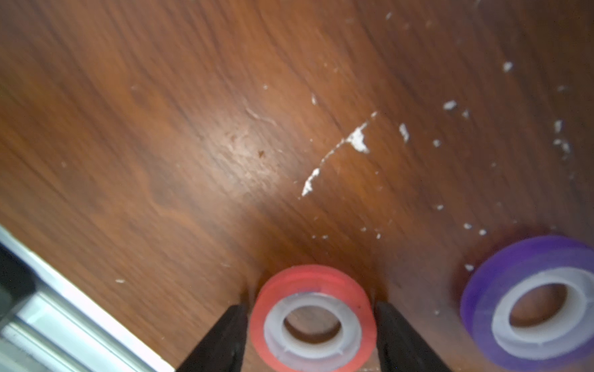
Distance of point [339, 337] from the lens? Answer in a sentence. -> It's 9.5 centimetres away.
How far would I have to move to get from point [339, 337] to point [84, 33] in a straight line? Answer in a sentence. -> It's about 13.9 centimetres.
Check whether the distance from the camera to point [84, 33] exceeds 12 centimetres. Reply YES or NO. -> NO
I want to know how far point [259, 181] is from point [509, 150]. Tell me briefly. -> 8.8 centimetres or so.
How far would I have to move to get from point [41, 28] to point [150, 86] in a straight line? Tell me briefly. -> Estimated: 3.6 centimetres.
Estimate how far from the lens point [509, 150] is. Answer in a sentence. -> Point [509, 150] sits about 7.7 centimetres away.
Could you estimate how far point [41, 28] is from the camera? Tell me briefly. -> Around 7.4 centimetres.
